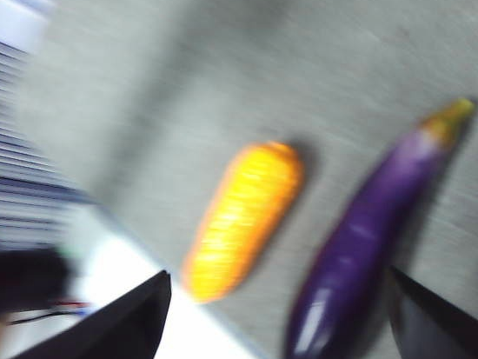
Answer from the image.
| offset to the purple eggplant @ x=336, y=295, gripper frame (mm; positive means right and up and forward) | [+34, -68, +84] |
